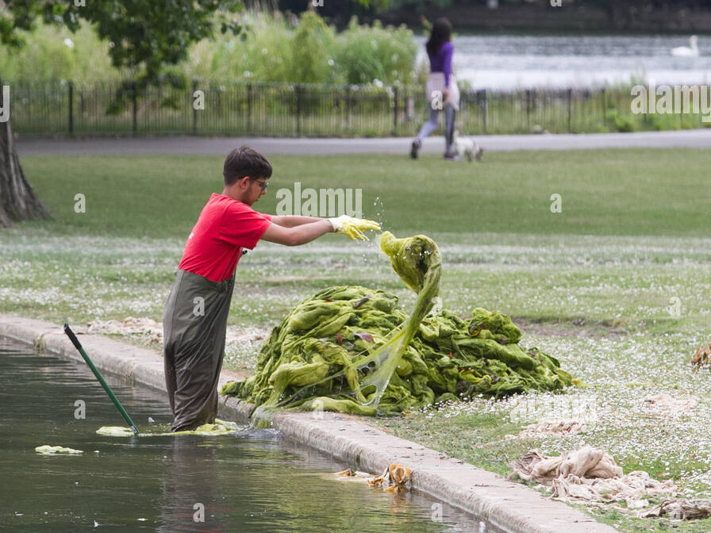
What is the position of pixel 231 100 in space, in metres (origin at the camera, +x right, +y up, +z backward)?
(-2.41, 3.22, -31.74)

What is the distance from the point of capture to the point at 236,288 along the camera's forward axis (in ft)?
45.0

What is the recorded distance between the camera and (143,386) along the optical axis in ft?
31.7

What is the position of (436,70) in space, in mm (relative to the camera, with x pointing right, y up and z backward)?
(1255, 3060, -25552)

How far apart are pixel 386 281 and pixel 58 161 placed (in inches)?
473

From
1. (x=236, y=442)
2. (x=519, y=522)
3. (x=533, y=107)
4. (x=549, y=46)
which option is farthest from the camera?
(x=549, y=46)

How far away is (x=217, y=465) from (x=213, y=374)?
84 cm

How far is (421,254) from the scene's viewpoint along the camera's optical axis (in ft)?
28.5

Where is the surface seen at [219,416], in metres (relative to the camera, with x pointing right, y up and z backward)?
(-0.75, -0.82, -8.98)

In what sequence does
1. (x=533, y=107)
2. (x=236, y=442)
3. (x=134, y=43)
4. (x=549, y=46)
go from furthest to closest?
(x=549, y=46), (x=533, y=107), (x=134, y=43), (x=236, y=442)

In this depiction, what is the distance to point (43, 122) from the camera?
2959 centimetres

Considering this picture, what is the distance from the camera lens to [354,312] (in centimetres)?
920

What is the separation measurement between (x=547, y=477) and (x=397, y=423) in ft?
5.04

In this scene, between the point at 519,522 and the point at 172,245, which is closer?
the point at 519,522

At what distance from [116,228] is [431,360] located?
9.71 metres

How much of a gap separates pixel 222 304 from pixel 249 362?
5.76ft

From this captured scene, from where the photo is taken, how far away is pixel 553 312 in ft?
39.5

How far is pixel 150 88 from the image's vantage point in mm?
31402

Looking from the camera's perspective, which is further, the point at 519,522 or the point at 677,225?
the point at 677,225

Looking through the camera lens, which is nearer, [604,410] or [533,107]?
[604,410]

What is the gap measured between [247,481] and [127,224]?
37.6ft

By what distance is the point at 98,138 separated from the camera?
29092mm

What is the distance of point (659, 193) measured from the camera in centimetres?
2265
